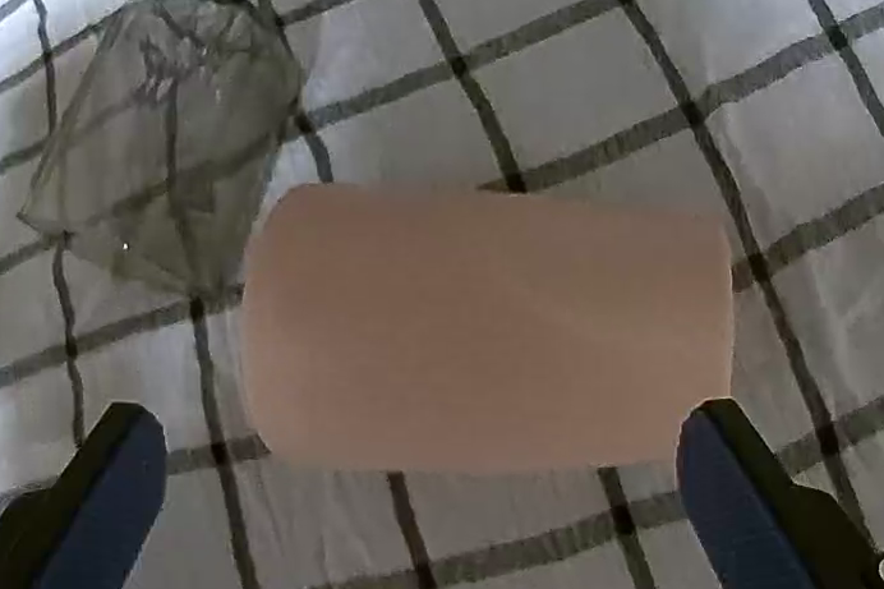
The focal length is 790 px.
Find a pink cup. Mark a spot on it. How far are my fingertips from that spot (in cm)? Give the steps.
Where the fingertips would meet: at (427, 417), depth: about 12.9 cm
Pink cup: at (487, 327), depth: about 16.3 cm
Forward = object depth - fingertip depth = 16.3 - 12.9 = 3.4 cm
Right of the fingertips: about 1.3 cm
Down from the fingertips: about -1.0 cm
Distance = sqrt(forward^2 + right^2 + down^2) = sqrt(3.4^2 + 1.3^2 + (-1.0)^2) = 3.8 cm
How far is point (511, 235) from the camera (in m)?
0.172
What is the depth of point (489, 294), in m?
0.165
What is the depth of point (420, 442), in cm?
17.2
